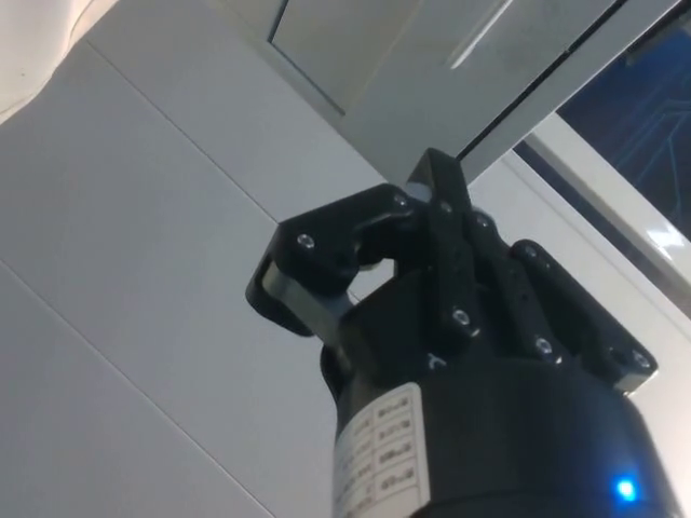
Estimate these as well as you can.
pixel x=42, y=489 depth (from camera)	125 cm
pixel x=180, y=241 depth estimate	131 cm
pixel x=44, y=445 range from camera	125 cm
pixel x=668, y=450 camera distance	135 cm
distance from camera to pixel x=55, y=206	129 cm
